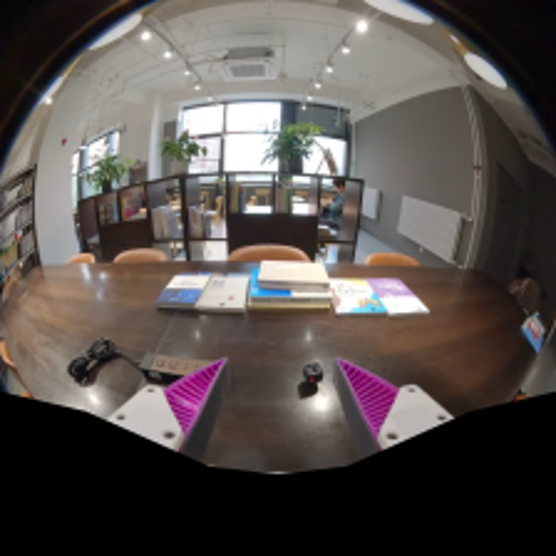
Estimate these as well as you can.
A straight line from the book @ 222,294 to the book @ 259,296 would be 0.153 m long.
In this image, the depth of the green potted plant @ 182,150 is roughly 1.717 m.
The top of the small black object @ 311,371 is 0.049 m above the work surface.
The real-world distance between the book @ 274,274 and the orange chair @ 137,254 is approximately 0.903 m.
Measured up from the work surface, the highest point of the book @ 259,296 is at 0.052 m.
